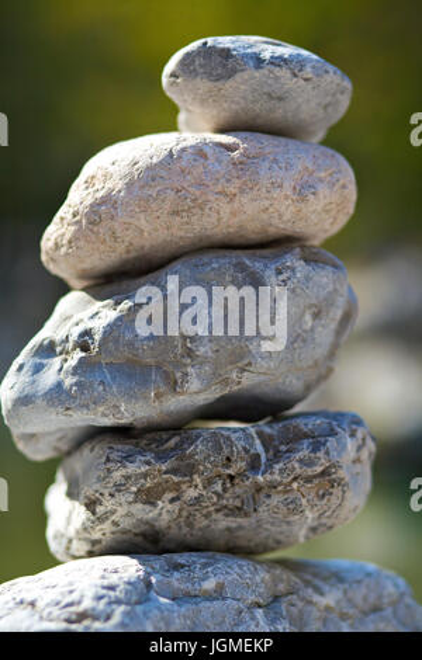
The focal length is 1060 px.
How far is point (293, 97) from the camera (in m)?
0.533
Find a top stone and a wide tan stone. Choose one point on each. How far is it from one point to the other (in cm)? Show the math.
Top stone: pixel (255, 87), depth ~ 52.4 cm
Wide tan stone: pixel (194, 202), depth ~ 49.8 cm
Difference in the image plane ~ 6.7 cm
Depth difference = 52.4 - 49.8 = 2.6 cm
Distance = sqrt(difference in the image plane**2 + depth difference**2) = sqrt(6.7**2 + 2.6**2) = 7.2 cm
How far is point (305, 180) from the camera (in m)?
0.515
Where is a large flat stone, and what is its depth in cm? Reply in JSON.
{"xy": [210, 487], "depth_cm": 50.2}
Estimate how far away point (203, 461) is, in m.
0.501
